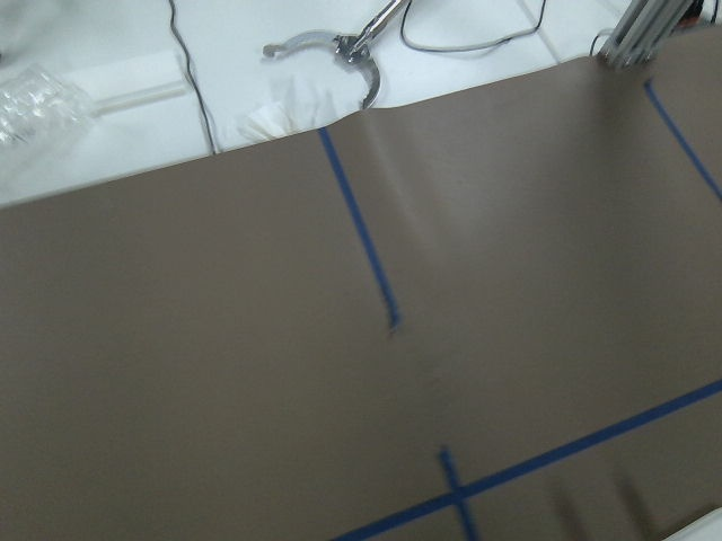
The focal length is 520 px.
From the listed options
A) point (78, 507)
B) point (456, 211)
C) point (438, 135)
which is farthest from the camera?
point (438, 135)

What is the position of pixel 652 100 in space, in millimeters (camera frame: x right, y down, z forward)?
(355, -211, 638)

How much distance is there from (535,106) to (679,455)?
1.312 feet

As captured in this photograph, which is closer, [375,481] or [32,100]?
[375,481]

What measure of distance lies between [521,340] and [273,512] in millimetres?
271

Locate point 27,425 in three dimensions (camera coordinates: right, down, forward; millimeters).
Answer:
(-279, 127, 437)

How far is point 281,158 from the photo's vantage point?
56.2 cm

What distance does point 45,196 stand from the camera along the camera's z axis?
1.707 ft

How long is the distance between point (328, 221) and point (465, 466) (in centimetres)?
26.5

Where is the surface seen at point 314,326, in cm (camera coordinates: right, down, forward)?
(-4.4, 4.9, 49.2)

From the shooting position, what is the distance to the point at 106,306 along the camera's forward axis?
483mm

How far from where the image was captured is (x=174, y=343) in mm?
475

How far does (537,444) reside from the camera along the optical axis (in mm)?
466

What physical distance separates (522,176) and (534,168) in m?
0.02

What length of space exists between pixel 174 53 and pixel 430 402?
0.60 m

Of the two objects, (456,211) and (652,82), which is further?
(652,82)

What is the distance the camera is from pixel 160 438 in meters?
0.44

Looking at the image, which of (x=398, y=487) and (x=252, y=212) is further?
(x=252, y=212)

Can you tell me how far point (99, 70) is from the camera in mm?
718

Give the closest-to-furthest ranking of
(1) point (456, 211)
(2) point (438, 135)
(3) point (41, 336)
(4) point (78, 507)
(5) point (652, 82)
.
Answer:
(4) point (78, 507)
(3) point (41, 336)
(1) point (456, 211)
(2) point (438, 135)
(5) point (652, 82)

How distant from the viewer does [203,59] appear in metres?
0.74

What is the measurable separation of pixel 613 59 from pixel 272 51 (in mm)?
453

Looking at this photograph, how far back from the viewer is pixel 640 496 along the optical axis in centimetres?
45.5
